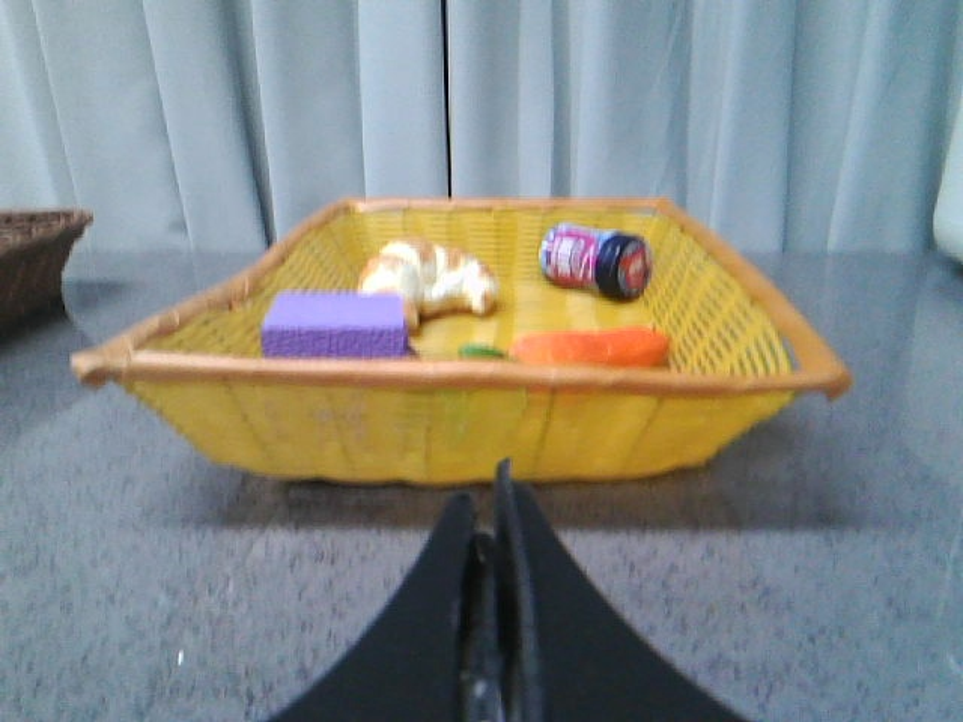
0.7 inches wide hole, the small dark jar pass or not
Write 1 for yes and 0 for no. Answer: 0
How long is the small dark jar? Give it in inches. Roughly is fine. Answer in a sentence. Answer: Physically, the small dark jar is about 3 inches in length.
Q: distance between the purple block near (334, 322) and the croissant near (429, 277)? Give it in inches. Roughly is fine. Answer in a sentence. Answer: The estimated distance from the croissant to the purple block is 8 inches.
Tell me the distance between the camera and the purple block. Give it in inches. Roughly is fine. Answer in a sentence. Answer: From the lens, the purple block is about 13 inches away.
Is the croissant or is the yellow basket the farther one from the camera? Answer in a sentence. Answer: Of the croissant and the yellow basket, the one with the larger depth is the croissant.
